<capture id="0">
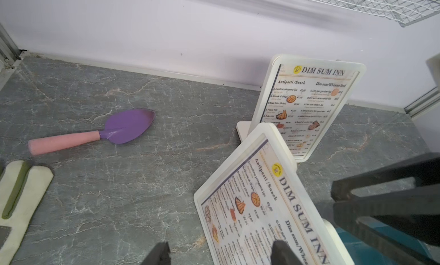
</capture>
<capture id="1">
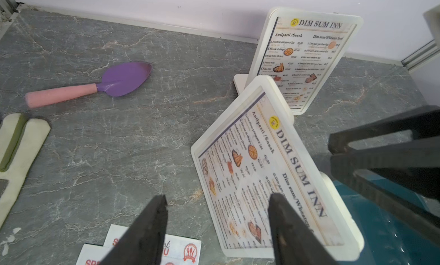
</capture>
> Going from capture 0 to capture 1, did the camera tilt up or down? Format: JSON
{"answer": "down"}
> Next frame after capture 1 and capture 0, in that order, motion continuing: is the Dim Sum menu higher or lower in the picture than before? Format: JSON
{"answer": "lower"}
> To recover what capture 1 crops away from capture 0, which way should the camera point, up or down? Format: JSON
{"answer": "up"}
